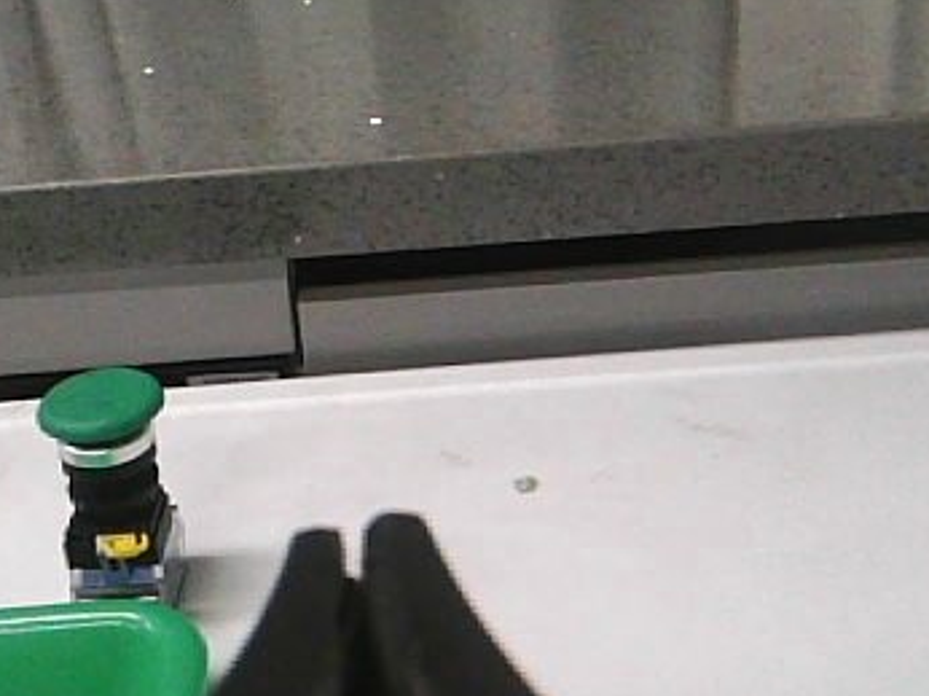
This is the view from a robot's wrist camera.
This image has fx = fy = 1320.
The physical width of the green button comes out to 3.6 centimetres.
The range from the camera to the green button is 39.3 centimetres.
